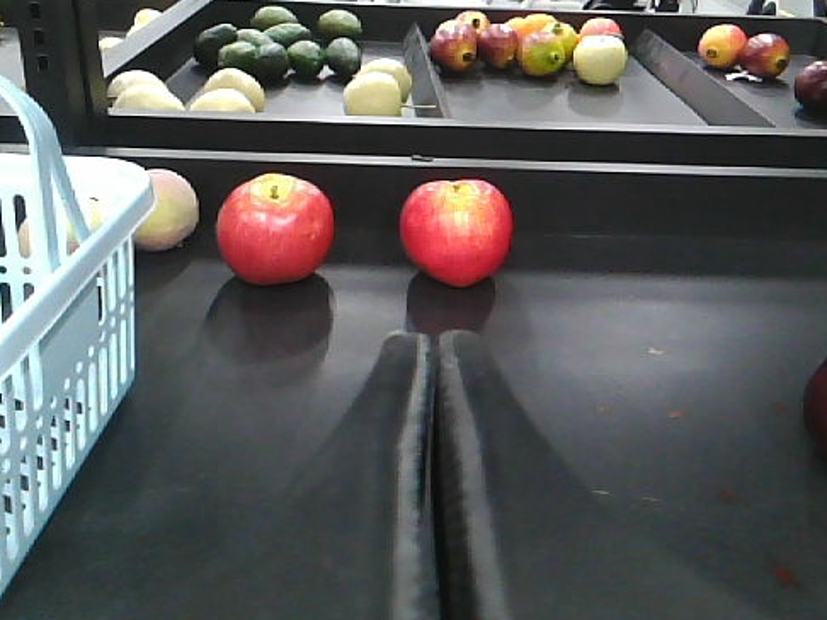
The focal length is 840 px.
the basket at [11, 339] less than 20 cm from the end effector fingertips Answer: no
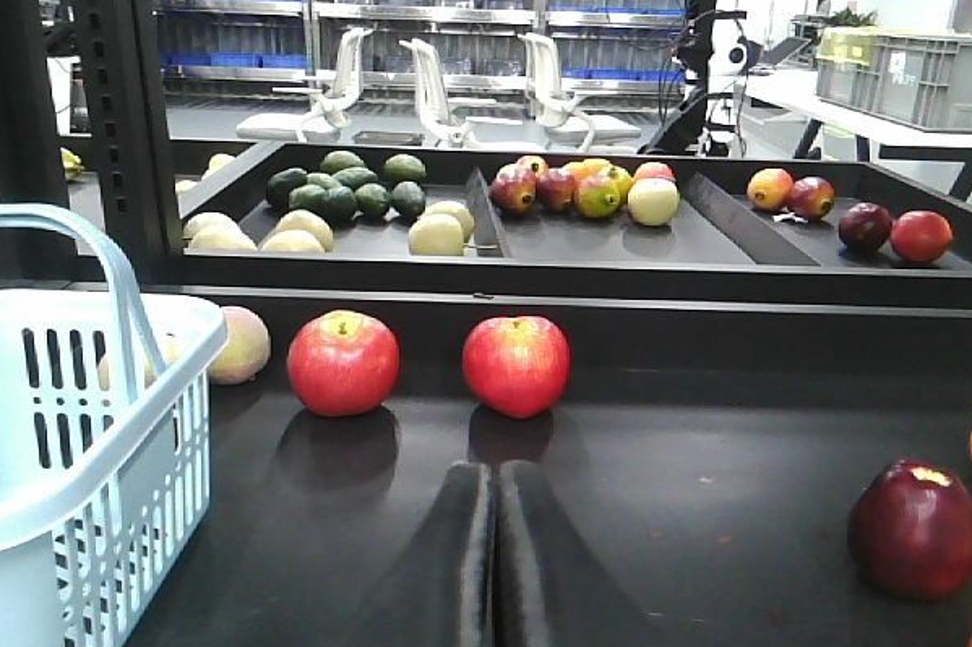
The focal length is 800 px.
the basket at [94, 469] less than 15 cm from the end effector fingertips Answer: no
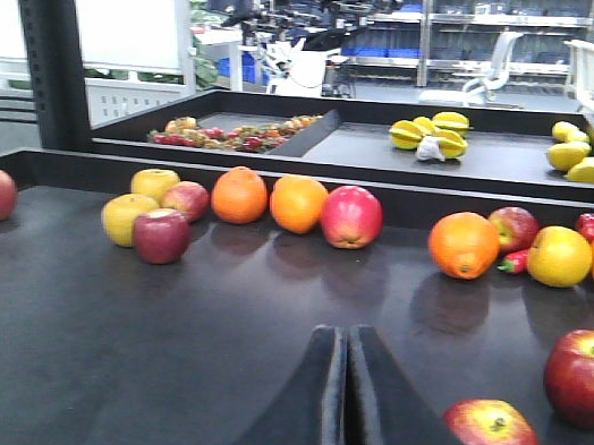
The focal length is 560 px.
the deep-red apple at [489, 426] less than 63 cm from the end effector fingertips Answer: yes
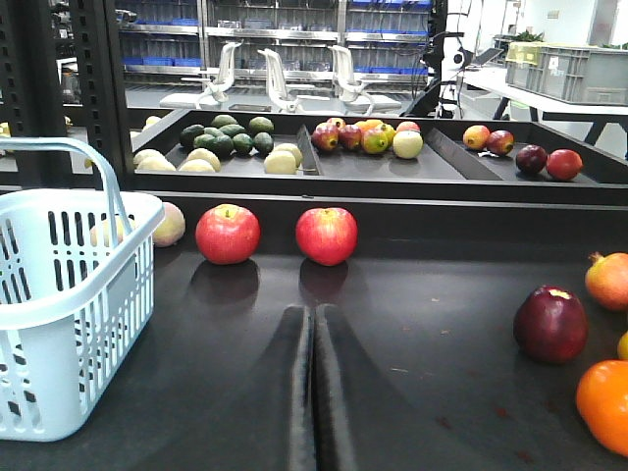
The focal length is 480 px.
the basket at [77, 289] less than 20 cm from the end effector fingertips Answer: no
